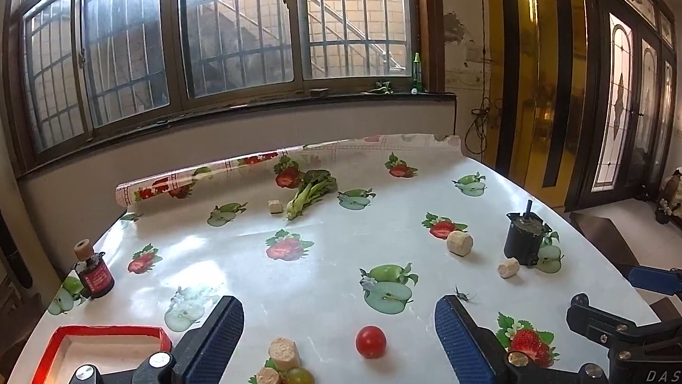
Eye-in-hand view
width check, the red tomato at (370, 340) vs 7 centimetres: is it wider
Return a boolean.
False
